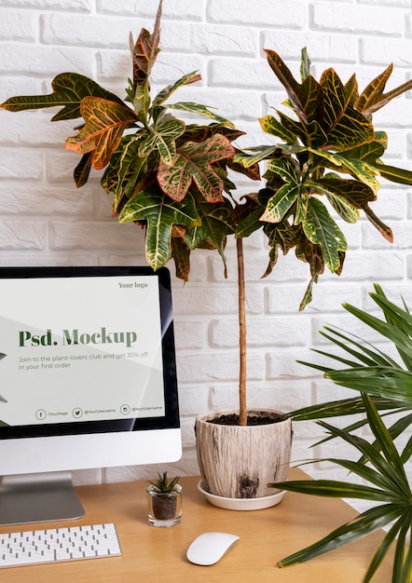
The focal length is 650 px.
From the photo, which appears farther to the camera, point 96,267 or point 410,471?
point 410,471

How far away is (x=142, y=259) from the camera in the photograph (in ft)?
4.99

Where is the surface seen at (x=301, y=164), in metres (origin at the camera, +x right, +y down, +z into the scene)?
(0.18, -0.24, 1.23)

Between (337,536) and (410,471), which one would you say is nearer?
(337,536)

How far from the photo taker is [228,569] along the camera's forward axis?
1006mm

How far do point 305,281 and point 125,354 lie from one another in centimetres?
54

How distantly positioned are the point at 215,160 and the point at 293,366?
67 cm

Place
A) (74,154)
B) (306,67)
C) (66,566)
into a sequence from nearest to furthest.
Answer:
1. (66,566)
2. (306,67)
3. (74,154)

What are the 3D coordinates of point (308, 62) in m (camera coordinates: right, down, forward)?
(0.20, -0.44, 1.25)

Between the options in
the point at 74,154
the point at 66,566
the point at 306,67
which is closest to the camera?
the point at 66,566

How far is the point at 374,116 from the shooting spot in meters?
1.67

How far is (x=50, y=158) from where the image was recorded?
1473 mm

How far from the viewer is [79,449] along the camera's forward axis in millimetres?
1261

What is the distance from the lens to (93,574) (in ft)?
3.26

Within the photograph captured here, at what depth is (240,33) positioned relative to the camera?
158 centimetres

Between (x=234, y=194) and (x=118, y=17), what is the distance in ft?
1.59

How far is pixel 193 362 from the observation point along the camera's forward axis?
156 cm

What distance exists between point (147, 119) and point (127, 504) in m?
0.76

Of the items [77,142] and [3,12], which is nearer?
[77,142]

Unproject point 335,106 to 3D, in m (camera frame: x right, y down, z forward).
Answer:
(0.22, -0.32, 1.13)

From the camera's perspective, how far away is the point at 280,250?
1603 millimetres

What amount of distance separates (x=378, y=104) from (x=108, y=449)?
85 cm

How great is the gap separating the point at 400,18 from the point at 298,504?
1.24 metres
